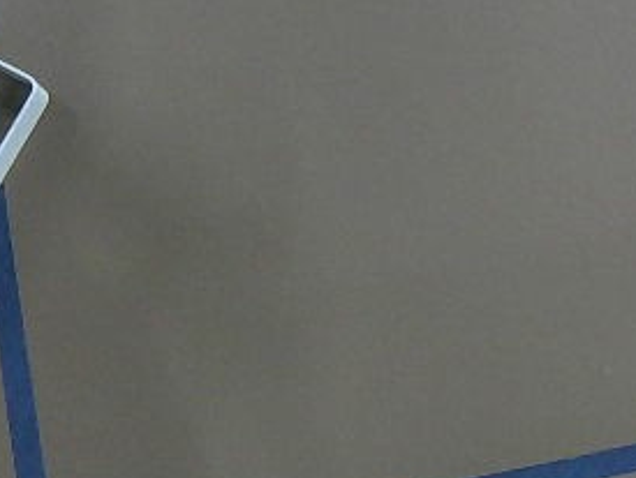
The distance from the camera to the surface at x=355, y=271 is 15.6 in.
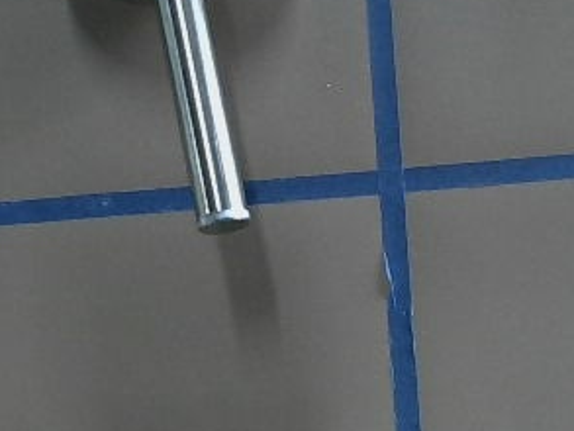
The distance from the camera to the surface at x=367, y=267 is 14.3 in.
